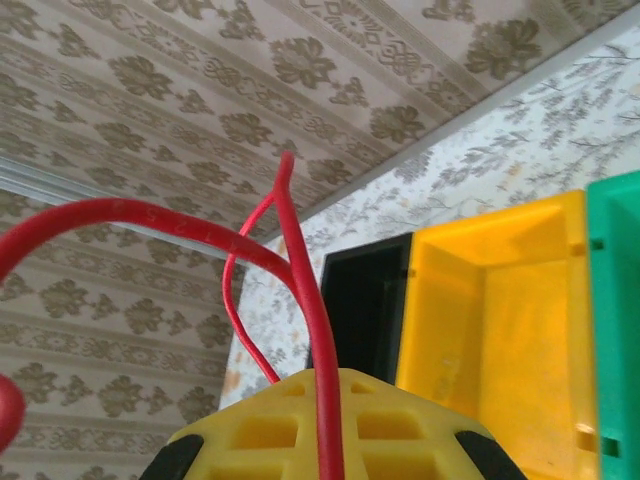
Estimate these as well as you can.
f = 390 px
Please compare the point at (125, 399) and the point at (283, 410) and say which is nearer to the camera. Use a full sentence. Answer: Measured from the camera, the closer of the point at (125, 399) and the point at (283, 410) is the point at (283, 410).
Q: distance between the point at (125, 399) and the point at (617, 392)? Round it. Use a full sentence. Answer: The point at (617, 392) lies at a distance from the point at (125, 399) of about 72 centimeters.
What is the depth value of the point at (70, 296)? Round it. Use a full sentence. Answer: Measured from the camera, the point at (70, 296) is 67 centimeters away.
